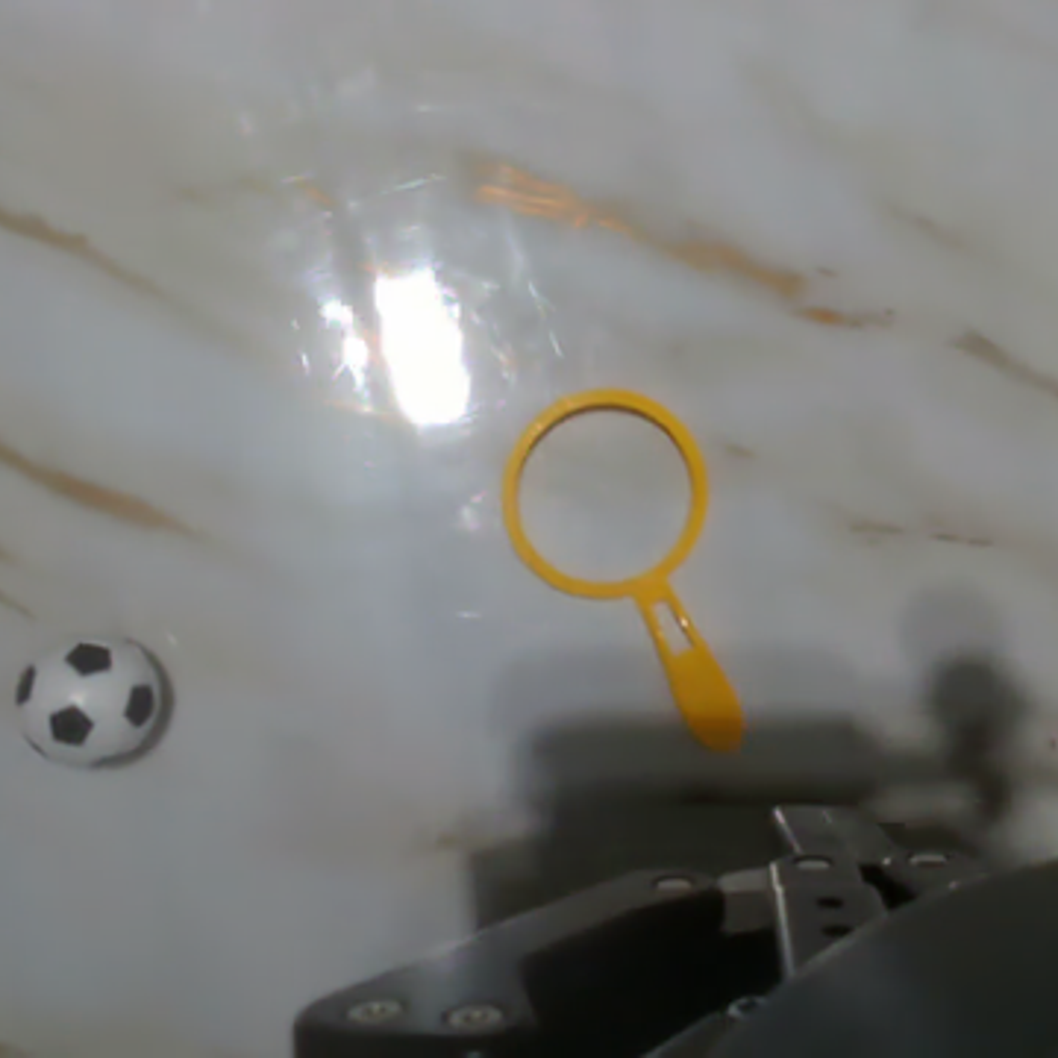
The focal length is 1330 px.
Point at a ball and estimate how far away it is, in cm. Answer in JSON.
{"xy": [89, 692], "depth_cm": 34.0}
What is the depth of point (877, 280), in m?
0.389
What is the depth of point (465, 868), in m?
0.381
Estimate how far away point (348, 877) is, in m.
0.378
